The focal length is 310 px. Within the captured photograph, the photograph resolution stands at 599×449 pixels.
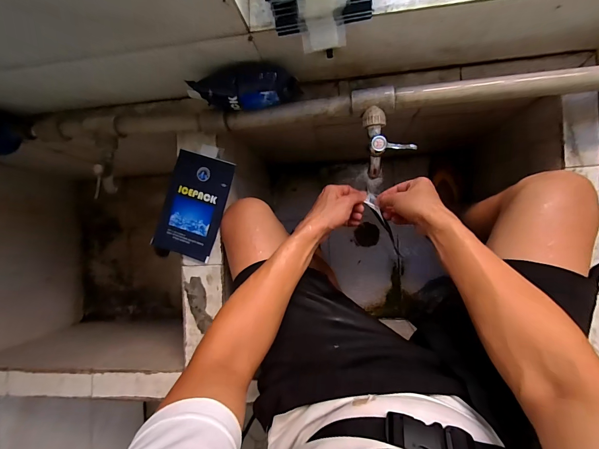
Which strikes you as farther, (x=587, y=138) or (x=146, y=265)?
(x=146, y=265)

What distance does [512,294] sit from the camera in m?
0.332

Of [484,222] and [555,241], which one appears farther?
[484,222]

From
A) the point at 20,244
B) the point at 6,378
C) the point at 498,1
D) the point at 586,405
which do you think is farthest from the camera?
the point at 20,244

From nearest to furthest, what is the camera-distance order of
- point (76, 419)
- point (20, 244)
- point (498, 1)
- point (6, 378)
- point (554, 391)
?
point (554, 391)
point (498, 1)
point (6, 378)
point (20, 244)
point (76, 419)

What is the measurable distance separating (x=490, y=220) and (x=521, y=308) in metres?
0.272

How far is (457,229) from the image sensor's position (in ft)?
1.301

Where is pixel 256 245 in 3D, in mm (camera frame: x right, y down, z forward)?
(-71, 36, 518)

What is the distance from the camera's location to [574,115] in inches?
19.08

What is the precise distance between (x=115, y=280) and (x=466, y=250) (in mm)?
1067

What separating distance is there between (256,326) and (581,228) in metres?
0.437

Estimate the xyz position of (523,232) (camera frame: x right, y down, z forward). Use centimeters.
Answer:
(31.1, 1.1, 43.2)

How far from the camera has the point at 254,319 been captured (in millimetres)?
379

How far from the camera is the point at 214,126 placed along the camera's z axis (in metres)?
0.532

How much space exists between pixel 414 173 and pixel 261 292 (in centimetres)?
67.8

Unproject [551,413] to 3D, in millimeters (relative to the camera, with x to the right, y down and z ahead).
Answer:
(205, 154, 253)

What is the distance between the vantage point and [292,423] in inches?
16.09

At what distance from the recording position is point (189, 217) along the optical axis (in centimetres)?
59.2

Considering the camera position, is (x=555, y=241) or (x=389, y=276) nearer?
(x=555, y=241)

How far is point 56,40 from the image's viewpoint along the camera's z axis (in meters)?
0.498

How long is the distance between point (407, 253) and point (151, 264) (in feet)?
2.626

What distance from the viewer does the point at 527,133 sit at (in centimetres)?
57.7

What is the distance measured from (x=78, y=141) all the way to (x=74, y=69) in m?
0.155
